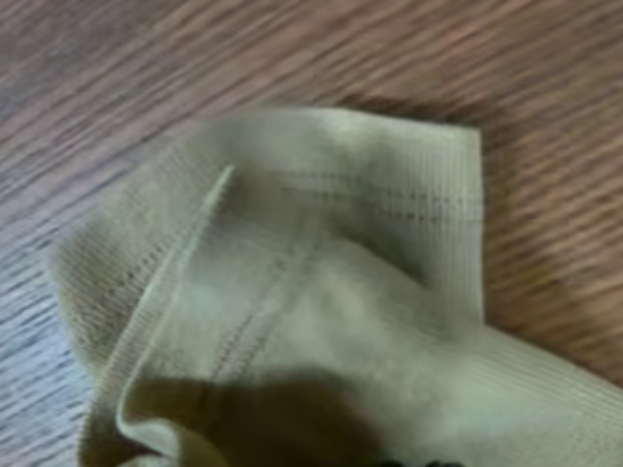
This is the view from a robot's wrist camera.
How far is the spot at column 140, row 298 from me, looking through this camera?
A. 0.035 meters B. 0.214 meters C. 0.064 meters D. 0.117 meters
D
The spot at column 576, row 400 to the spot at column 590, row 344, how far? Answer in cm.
0.8 centimeters
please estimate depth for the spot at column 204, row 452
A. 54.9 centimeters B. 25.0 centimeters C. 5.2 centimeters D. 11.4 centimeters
D
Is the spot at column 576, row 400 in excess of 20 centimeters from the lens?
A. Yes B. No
B
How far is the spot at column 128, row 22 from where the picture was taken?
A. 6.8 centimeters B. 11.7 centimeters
B
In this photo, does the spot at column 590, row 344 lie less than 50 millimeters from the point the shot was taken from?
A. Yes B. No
B
